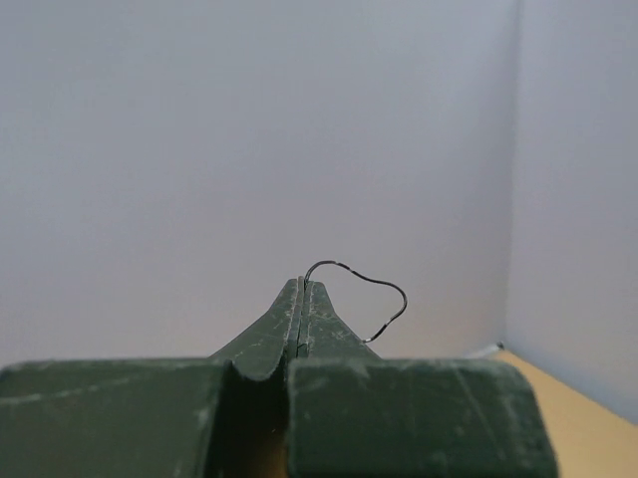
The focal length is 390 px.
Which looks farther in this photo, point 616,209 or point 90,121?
point 616,209

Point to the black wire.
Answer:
[403,294]

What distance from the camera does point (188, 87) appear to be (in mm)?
596

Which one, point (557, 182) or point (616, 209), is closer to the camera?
point (616, 209)

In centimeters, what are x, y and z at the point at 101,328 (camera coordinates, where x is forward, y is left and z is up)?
(64.4, 36.8, -13.9)

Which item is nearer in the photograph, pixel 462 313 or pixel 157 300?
pixel 157 300

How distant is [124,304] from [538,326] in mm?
945

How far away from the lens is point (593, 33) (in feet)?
2.371

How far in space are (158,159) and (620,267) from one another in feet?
2.908

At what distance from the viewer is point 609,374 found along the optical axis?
32.97 inches

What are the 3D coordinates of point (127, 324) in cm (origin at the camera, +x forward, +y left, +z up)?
(65.9, 33.1, -13.5)

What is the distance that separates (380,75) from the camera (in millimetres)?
719

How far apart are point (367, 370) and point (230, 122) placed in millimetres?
657

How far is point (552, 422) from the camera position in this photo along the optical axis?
783 mm

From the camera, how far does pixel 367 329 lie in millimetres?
883

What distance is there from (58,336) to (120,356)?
100 millimetres

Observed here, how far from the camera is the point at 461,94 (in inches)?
31.67

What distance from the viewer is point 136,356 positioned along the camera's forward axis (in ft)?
2.235
